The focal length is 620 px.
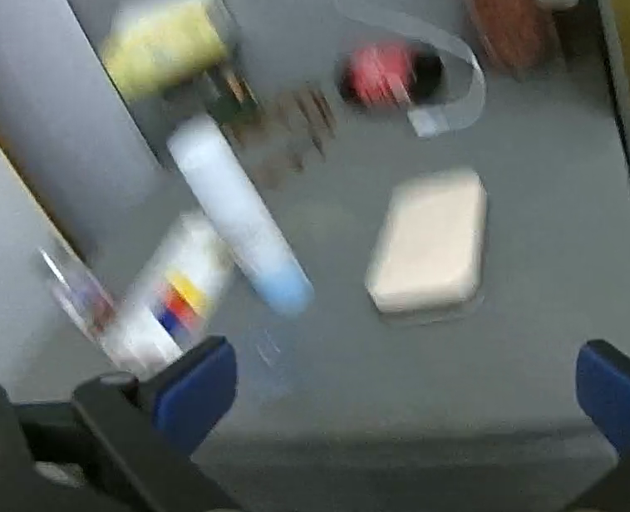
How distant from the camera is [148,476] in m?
0.067

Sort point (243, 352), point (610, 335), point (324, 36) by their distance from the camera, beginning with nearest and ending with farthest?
point (610, 335) → point (243, 352) → point (324, 36)

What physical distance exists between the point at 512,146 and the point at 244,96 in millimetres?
332

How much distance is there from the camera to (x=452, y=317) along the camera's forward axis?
1.104 feet

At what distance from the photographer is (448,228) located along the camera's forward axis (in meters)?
0.371

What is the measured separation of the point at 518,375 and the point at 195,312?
0.809ft

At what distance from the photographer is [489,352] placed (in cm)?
30.7

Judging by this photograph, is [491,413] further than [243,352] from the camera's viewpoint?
No

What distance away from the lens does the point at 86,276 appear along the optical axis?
18.77 inches

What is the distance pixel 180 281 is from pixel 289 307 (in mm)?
115

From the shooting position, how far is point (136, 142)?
0.801 meters

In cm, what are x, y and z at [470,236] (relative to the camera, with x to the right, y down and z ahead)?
(9.1, -1.1, 35.6)

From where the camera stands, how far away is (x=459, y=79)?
1.802 feet

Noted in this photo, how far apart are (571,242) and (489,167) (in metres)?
0.110

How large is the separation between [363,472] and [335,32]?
45.1cm

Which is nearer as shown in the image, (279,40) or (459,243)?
(459,243)

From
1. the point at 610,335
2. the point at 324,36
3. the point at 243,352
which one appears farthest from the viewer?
the point at 324,36

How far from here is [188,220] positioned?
1.847ft

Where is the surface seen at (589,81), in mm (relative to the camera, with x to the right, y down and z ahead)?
(220, -141, 449)

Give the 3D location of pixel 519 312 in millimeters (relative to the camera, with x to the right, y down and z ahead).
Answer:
(108, 31, 316)

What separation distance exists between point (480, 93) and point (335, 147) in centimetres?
14.0

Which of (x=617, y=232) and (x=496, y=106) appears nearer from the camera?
(x=617, y=232)

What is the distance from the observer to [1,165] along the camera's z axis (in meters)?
0.614
